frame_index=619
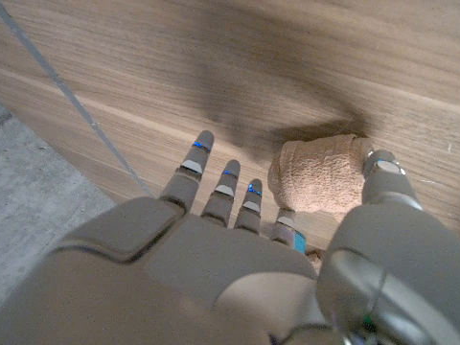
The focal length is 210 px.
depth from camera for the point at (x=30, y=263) 55.9 centimetres
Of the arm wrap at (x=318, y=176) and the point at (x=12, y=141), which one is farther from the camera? the point at (x=12, y=141)
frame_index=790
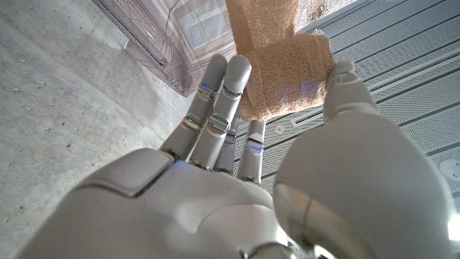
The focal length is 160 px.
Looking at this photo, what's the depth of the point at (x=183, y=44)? 69.3 centimetres
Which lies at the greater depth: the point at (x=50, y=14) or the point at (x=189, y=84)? the point at (x=189, y=84)
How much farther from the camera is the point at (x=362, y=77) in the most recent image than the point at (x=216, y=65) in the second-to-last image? 112.9 centimetres
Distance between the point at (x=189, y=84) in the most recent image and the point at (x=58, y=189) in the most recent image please 62.1 centimetres
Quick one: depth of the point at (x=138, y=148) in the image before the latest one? 33.6 centimetres
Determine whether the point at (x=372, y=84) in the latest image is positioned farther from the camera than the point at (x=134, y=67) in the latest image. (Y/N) Y
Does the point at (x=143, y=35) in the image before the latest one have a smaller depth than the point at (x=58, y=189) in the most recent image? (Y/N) Y
